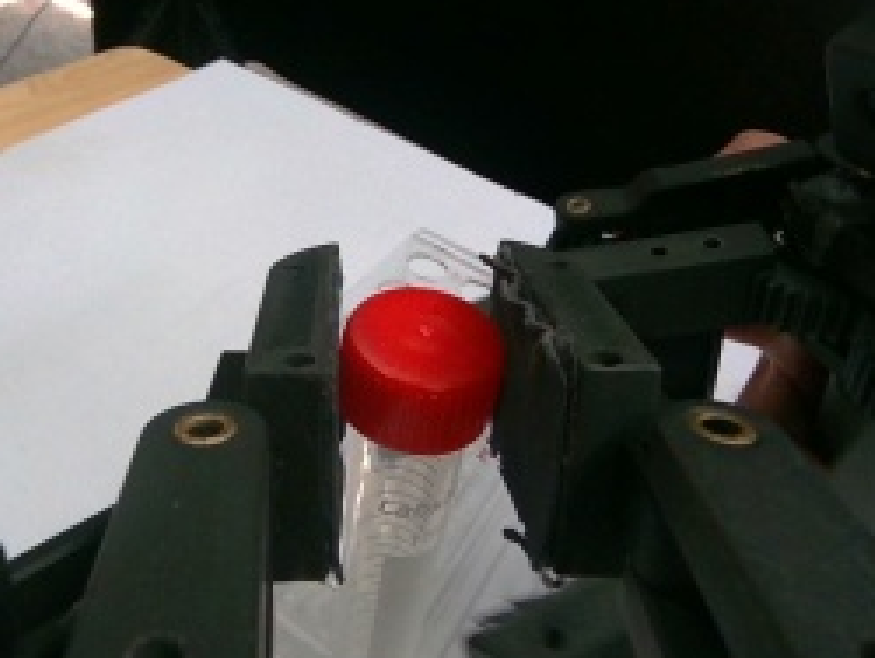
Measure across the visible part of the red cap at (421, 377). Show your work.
Physical span ≈ 1.9 cm
Endpoints: (421, 288), (421, 453)
Apparent span = 453 − 288 = 165 px
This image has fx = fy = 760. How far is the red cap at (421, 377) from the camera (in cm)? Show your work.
Depth = focal length × physical span / apparent span = 760 × 1.9 / 165 = 8.8 cm
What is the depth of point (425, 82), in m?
1.27
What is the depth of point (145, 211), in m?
0.42
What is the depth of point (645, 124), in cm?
106.4
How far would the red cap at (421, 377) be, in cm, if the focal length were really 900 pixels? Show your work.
Depth = focal length × physical span / apparent span = 900 × 1.9 / 165 = 10.4 cm
